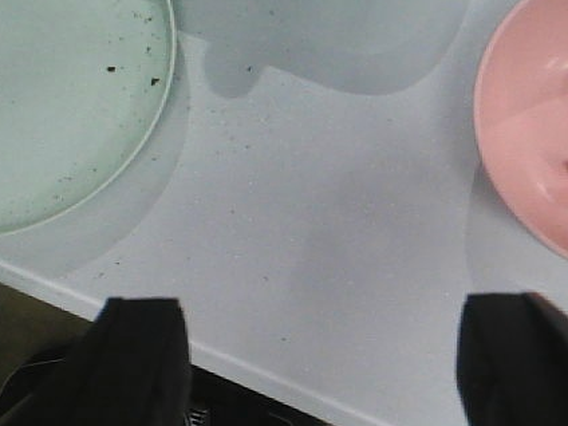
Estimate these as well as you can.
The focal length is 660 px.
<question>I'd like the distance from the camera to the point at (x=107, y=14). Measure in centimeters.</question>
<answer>34.9</answer>
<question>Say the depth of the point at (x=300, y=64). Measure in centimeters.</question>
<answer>33.7</answer>
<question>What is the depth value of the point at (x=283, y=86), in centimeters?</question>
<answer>33.6</answer>
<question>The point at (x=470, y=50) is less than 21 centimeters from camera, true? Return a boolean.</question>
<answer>False</answer>
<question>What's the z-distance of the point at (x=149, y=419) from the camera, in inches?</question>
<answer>3.5</answer>
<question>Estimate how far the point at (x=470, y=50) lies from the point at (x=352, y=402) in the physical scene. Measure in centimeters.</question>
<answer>18.2</answer>
